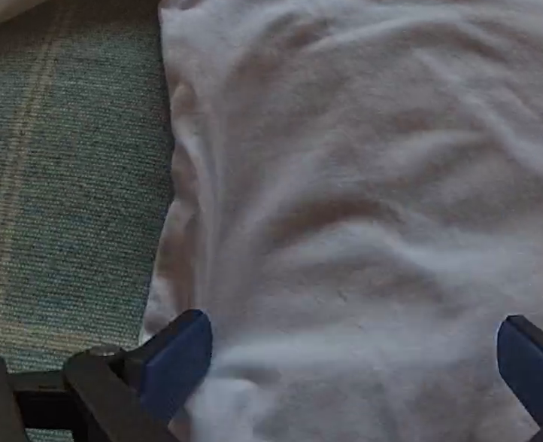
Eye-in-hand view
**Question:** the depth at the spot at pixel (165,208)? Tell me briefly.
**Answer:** 169 mm, roughly.

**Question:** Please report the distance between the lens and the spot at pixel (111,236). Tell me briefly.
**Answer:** Around 163 mm.

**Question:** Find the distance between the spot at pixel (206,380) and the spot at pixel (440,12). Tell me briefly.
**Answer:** That's roughly 174 mm.

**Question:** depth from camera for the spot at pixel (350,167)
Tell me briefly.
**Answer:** I'd say 180 mm.

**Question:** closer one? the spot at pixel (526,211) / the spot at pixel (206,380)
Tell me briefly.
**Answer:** The closer one is the spot at pixel (206,380).

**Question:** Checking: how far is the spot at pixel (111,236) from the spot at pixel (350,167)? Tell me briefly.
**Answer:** About 79 mm.

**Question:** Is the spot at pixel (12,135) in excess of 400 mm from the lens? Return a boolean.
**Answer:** False

